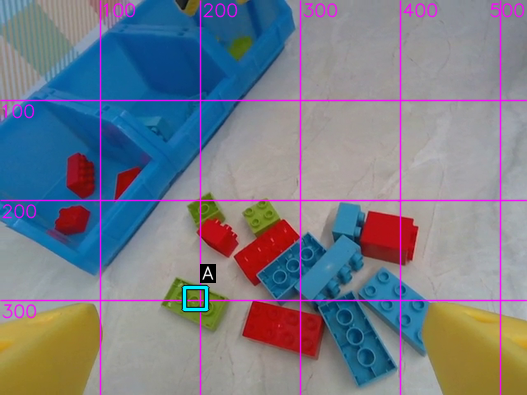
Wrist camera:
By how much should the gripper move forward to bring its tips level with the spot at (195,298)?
175 millimetres.
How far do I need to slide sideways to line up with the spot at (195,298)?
Left by 63 millimetres.
